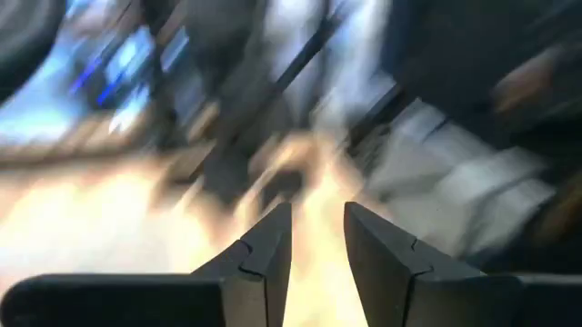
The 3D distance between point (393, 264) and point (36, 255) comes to 59.0 cm.
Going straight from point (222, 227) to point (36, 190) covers 38.8 cm.
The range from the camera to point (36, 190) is 57.6 cm.
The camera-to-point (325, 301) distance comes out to 42.6 cm.
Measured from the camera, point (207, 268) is 6.0 cm away.
